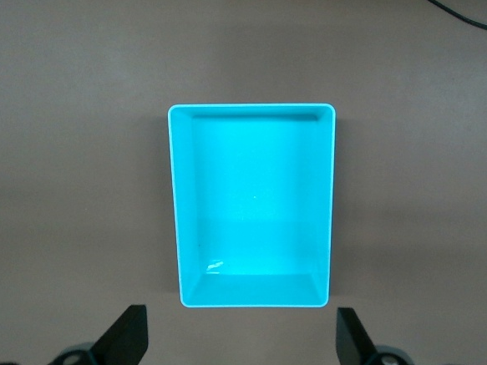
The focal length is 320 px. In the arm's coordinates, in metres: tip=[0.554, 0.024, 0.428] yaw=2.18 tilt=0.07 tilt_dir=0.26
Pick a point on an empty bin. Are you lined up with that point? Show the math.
Empty bin: at (251, 106)
Spot straight below the gripper: (263, 188)
Gap right in the picture ≈ -0.013 m
Gap up in the picture ≈ 0.131 m
Picture right, in the arm's axes = (cos(yaw), sin(yaw)) = (cos(2.18), sin(2.18)) = (-0.572, 0.820)
Picture up, in the arm's axes = (-sin(yaw), cos(yaw)) = (-0.820, -0.572)
Move = gap right × picture right + gap up × picture up = -0.013 × (-0.572, 0.820) + 0.131 × (-0.820, -0.572) = (-0.100, -0.086) m
Goal = tip + move = (0.554, 0.024) + (-0.100, -0.086) = (0.454, -0.062) m
Length of the move = √((-0.100)² + (-0.086)²) = 0.132 m
Lined up (within 0.02 m)? 0.132 ≥ 0.02, so no
